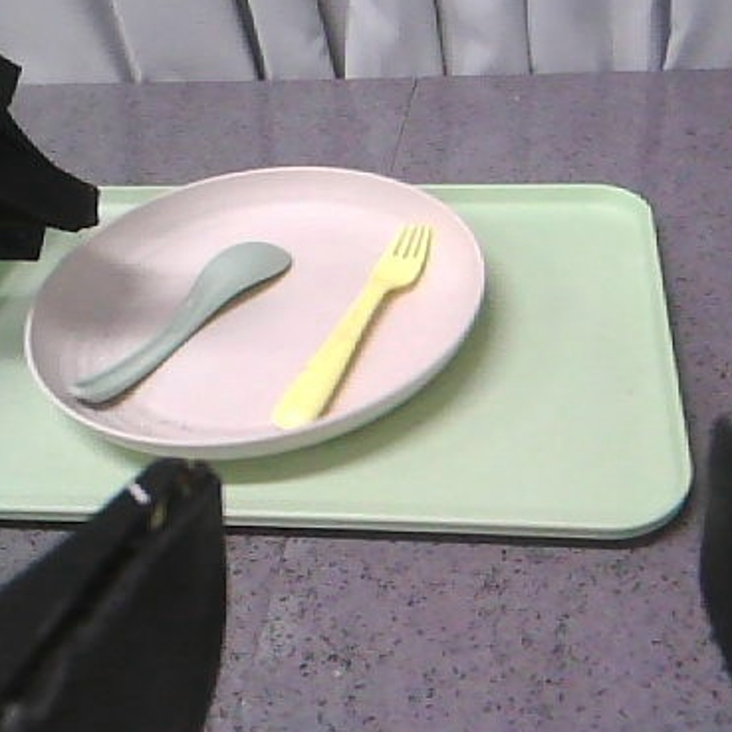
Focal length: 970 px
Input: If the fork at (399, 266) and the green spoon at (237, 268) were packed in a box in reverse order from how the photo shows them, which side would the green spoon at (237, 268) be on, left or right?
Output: right
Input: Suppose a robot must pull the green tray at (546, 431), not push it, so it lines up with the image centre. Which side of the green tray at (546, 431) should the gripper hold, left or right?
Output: left
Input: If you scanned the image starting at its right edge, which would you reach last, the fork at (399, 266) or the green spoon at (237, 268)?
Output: the green spoon
